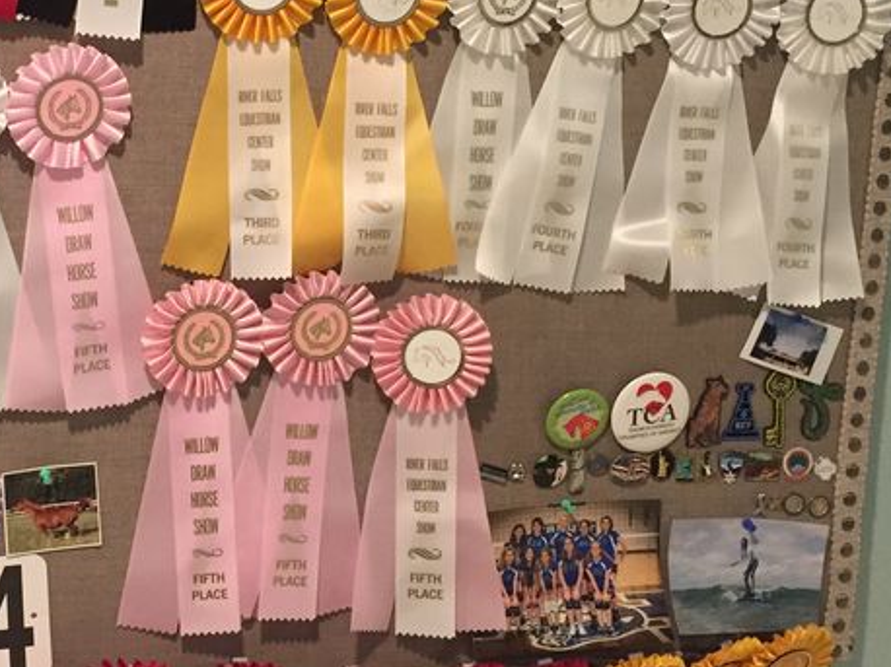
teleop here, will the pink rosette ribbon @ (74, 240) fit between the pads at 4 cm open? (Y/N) N
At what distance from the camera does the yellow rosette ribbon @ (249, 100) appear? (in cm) Around 149 cm.
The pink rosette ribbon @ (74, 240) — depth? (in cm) Looks like 148 cm.
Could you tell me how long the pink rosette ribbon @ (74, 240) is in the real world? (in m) around 0.29 m
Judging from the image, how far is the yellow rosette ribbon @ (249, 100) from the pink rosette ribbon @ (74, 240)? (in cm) Close to 18 cm.
